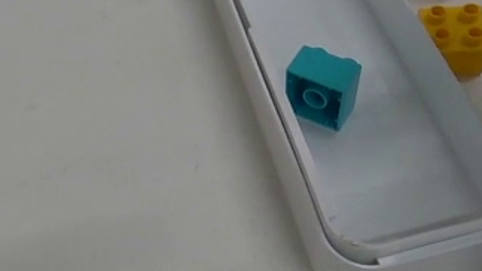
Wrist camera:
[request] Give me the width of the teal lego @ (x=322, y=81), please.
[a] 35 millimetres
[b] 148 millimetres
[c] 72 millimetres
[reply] [a]
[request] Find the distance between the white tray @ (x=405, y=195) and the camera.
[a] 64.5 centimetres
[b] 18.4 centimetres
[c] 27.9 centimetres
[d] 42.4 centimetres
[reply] [c]
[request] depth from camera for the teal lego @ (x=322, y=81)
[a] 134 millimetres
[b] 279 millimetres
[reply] [b]
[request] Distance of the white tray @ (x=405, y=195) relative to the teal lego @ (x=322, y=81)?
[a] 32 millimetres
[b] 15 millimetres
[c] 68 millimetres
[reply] [c]
